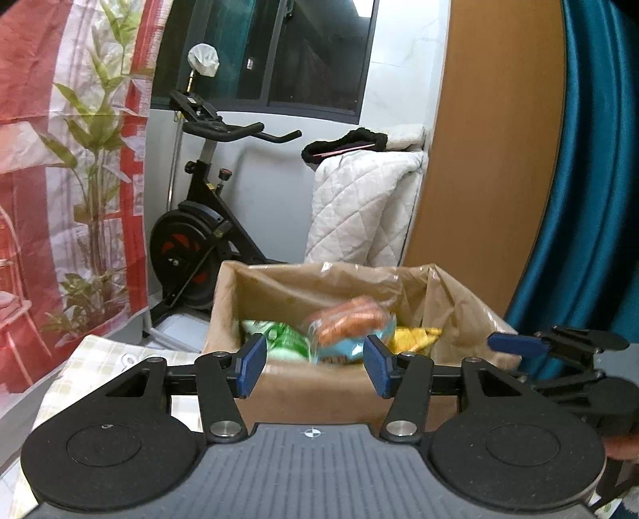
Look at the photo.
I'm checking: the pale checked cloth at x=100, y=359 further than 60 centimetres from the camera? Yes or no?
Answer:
No
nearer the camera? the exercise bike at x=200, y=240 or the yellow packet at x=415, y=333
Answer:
The yellow packet is closest.
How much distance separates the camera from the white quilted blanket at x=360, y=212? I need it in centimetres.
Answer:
It's 80.0 centimetres away.
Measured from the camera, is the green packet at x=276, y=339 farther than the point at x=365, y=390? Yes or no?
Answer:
Yes
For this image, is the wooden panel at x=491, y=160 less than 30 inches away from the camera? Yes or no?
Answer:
Yes
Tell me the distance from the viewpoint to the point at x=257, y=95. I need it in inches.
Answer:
It's about 53.7 inches away.
